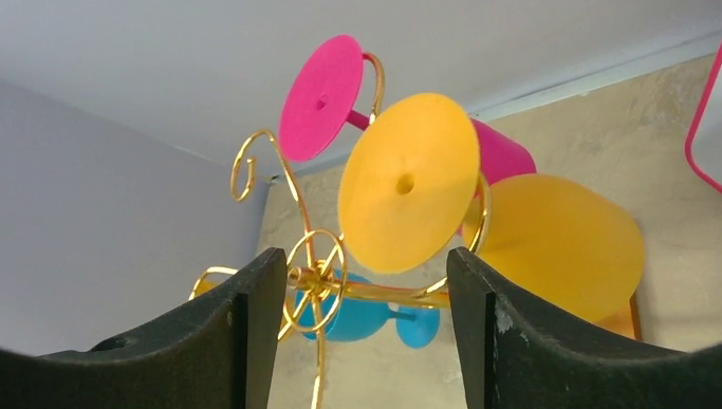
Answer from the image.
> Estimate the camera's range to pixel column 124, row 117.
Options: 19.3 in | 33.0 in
33.0 in
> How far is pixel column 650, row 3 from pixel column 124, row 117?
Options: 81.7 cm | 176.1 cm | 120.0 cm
81.7 cm
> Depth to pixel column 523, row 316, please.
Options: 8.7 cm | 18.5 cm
8.7 cm
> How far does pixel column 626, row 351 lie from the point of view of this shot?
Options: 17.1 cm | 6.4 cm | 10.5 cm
6.4 cm
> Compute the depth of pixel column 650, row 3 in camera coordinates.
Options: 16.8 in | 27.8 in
16.8 in
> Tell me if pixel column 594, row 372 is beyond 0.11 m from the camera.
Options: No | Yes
No
